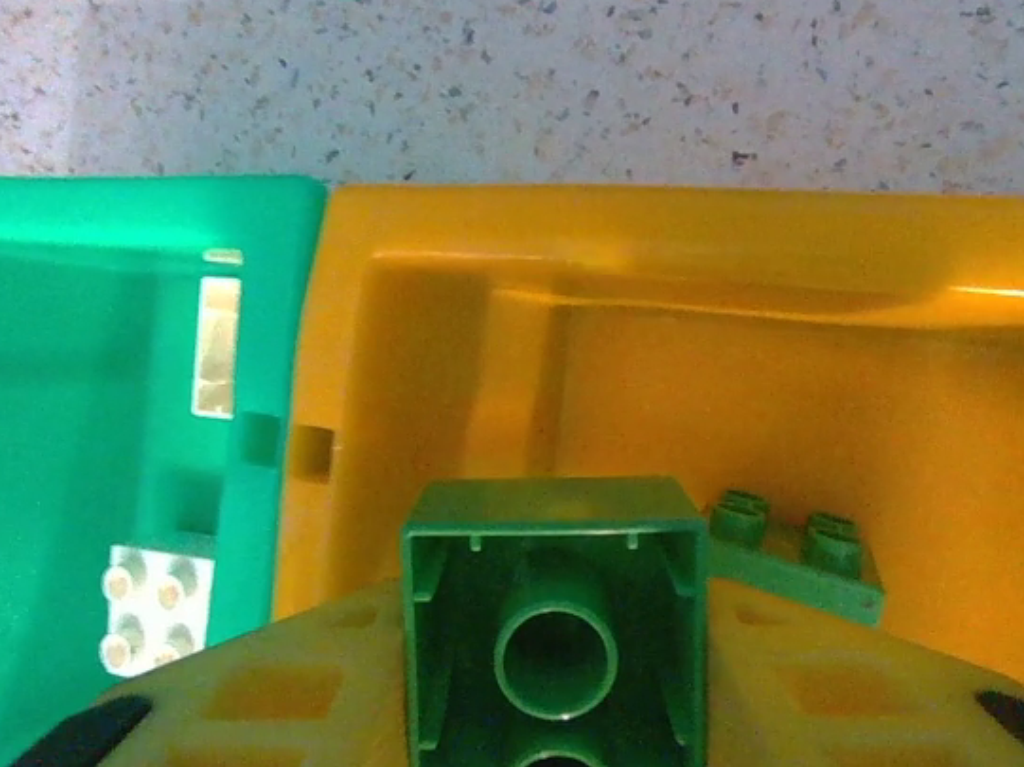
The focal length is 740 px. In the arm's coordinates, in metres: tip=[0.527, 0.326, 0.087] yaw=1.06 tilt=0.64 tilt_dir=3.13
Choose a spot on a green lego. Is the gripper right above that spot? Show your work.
Green lego: pixel (557, 591)
Spot straight below the gripper: (557, 618)
Gap right in the image ~ 0.007 m
Gap up in the image ~ 0.008 m
Image right, in the arm's axes = (cos(yaw), sin(yaw)) = (cos(1.06), sin(1.06)) = (0.489, 0.872)
Image up, in the arm's axes = (-sin(yaw), cos(yaw)) = (-0.872, 0.489)
Move = gap right * image right + gap up * image up = 0.007 * (0.489, 0.872) + 0.008 * (-0.872, 0.489) = (-0.004, 0.010) m
New position = tip + move = (0.527, 0.326) + (-0.004, 0.010) = (0.523, 0.336) m
Distance to move = sqrt((-0.004)**2 + 0.010**2) = 0.011 m
Lined up (within 0.02 m)? 0.011 < 0.02, so yes
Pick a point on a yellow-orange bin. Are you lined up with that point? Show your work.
Yellow-orange bin: pixel (918, 368)
Spot straight below the gripper: (557, 618)
Gap right in the image ~ 0.050 m
Gap up in the image ~ 0.034 m
Image right, in the arm's axes = (cos(yaw), sin(yaw)) = (cos(1.06), sin(1.06)) = (0.489, 0.872)
Image up, in the arm's axes = (-sin(yaw), cos(yaw)) = (-0.872, 0.489)
Move = gap right * image right + gap up * image up = 0.050 * (0.489, 0.872) + 0.034 * (-0.872, 0.489) = (-0.005, 0.060) m
New position = tip + move = (0.527, 0.326) + (-0.005, 0.060) = (0.522, 0.386) m
Distance to move = sqrt((-0.005)**2 + 0.060**2) = 0.060 m
Lined up (within 0.02 m)? 0.060 >= 0.02, so no
